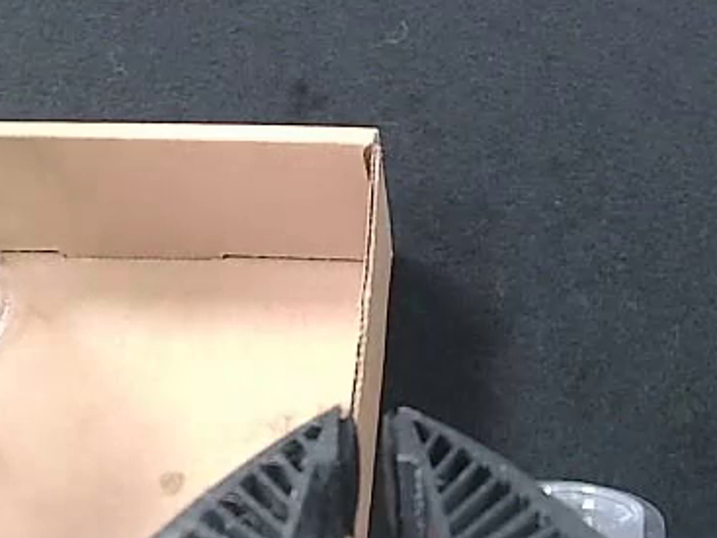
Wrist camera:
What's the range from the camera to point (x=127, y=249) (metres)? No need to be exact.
0.27 m
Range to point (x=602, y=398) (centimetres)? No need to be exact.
23 cm
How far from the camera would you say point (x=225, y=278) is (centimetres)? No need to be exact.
26 cm
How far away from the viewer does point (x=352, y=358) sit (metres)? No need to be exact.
0.24 m
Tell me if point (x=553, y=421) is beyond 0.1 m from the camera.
yep
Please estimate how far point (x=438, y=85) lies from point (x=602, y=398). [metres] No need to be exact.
0.12 m
